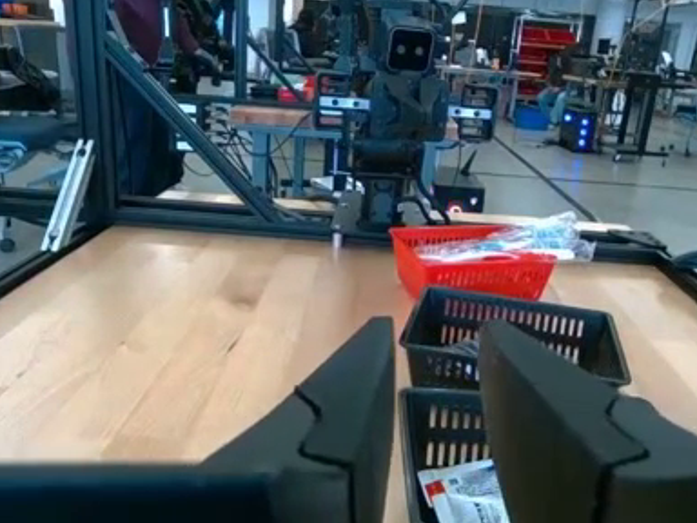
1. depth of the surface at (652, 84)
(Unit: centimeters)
477.7
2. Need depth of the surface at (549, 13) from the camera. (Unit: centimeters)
475.8
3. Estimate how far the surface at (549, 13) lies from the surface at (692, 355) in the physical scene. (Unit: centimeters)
495.5
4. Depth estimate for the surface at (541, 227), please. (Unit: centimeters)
58.7
